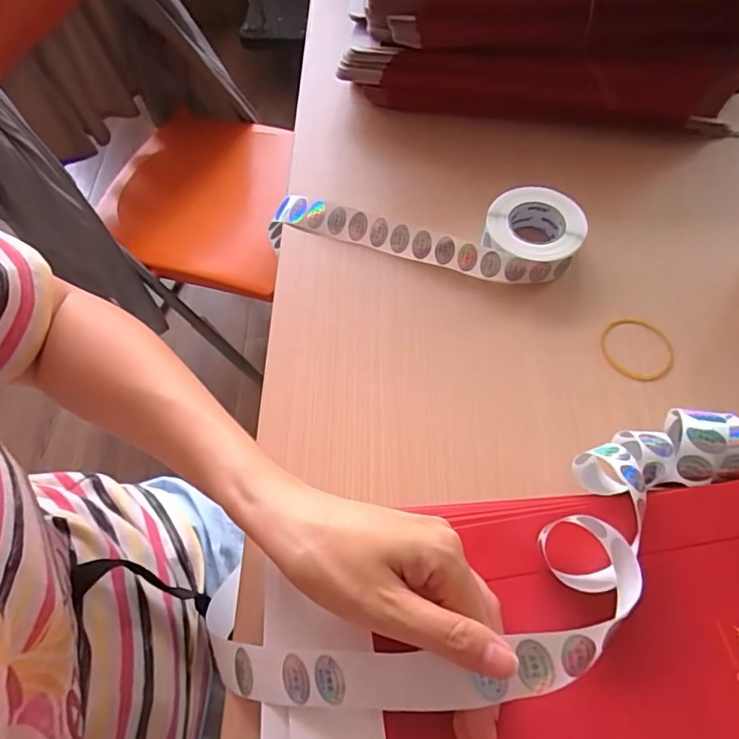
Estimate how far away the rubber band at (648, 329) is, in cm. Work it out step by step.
Edges: (601, 350), (674, 350)
Actual span ~ 5.3 cm
Apparent span = 674 - 601 = 73 px
Focal length ~ 510 px
Depth = focal length * actual span / apparent span = 510 * 5.3 / 73 = 37.0 cm
